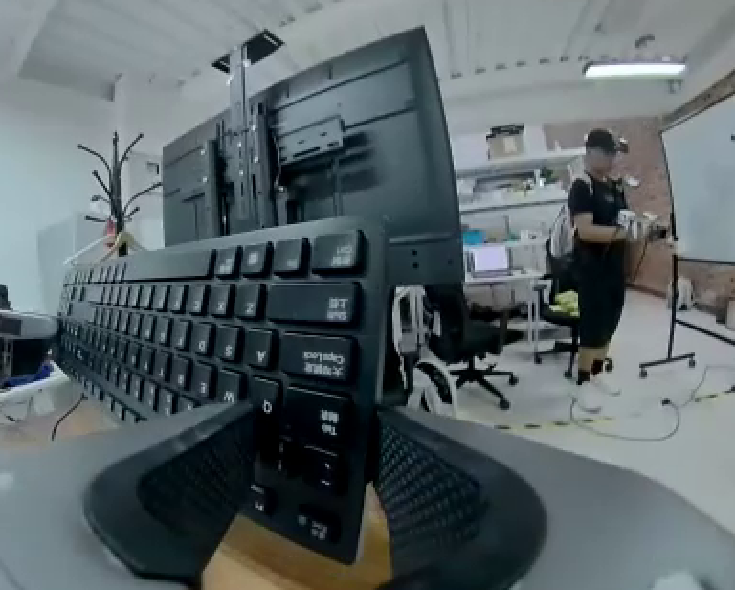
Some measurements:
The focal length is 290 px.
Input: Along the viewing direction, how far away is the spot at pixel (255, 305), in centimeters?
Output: around 10.2 centimeters
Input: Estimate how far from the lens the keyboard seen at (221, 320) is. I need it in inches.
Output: around 4.2 inches
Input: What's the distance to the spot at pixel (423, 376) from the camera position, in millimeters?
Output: around 1533 millimeters
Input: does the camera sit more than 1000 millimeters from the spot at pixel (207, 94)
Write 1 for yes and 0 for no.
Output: 1
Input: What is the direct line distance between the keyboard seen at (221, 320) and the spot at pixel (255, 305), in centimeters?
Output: around 1.9 centimeters
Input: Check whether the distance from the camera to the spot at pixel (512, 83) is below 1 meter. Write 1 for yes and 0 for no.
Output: 0
